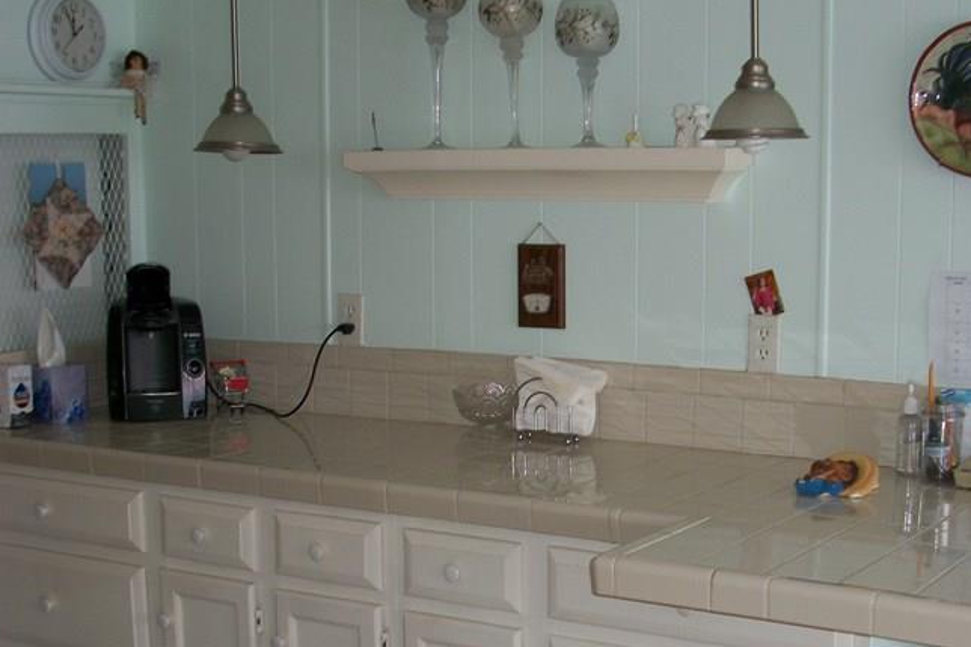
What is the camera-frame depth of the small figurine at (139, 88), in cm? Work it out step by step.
Edges: (142, 51), (135, 117)
Real span across the line of sight ≈ 15.9 cm
Apparent span = √((142 - 135)² + (117 - 51)²) = 66 px
Focal length ≈ 1560 px
Distance from the camera = focal length · real span / apparent span = 1560 · 15.9 / 66 = 375.8 cm
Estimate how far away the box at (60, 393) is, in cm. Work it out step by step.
Edges: (62, 364), (62, 424)
Real span across the line of sight ≈ 14.4 cm
Apparent span = 424 - 364 = 60 px
Distance from the camera = focal length · real span / apparent span = 1560 · 14.4 / 60 = 374.4 cm
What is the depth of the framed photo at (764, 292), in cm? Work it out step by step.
Edges: (762, 270), (774, 316)
Real span across the line of sight ≈ 9.9 cm
Apparent span = √((774 - 762)² + (316 - 270)²) = 48 px
Distance from the camera = focal length · real span / apparent span = 1560 · 9.9 / 48 = 321.8 cm
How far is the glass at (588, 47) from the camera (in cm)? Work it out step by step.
Edges: (586, 0), (586, 146)
Real span across the line of sight ≈ 29.4 cm
Apparent span = 146 - 0 = 146 px
Distance from the camera = focal length · real span / apparent span = 1560 · 29.4 / 146 = 314.1 cm
